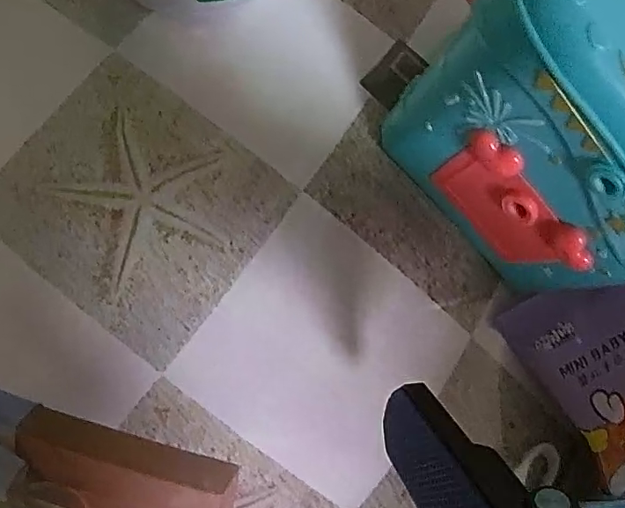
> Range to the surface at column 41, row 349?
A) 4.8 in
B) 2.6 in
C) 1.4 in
A)
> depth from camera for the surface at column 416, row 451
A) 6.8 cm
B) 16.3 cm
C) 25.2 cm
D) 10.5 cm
D)
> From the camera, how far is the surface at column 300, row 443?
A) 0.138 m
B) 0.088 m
A)
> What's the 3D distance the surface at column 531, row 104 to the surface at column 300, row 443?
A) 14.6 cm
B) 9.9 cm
B)
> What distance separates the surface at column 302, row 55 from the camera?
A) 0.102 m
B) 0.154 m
B)
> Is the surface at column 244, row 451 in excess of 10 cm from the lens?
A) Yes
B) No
A)
